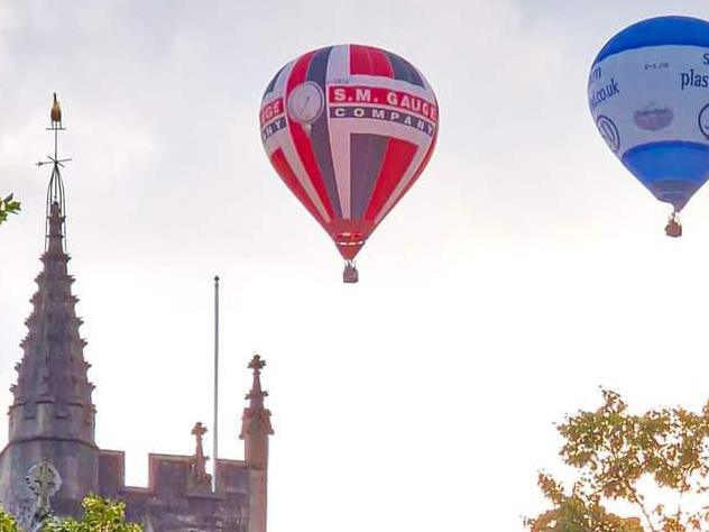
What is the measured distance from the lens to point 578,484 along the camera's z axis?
72840mm

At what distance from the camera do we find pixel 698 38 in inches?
3145

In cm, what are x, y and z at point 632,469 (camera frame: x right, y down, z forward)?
(688, 505, 7346)

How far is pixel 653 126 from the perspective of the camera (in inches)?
3118

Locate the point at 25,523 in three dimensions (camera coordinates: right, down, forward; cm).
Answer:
(-886, 692, 7981)

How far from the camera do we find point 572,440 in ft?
241

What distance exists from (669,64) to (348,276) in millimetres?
10304

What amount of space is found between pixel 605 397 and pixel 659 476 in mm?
2427

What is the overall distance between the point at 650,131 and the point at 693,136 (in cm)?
118

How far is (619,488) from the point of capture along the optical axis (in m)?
73.1

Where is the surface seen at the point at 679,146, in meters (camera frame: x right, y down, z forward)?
(8.69, -3.20, 79.26)

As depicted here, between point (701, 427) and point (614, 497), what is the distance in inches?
121

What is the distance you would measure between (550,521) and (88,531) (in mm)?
28309

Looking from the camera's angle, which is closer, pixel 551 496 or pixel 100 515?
pixel 100 515

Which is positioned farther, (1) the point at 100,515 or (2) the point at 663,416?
(2) the point at 663,416

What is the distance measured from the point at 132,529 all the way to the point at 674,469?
30.3 m

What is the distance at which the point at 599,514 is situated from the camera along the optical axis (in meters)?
71.6

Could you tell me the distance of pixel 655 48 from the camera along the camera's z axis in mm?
79761

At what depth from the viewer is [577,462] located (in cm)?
7309

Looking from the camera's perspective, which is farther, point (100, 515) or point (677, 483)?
point (677, 483)

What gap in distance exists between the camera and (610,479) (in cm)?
7308
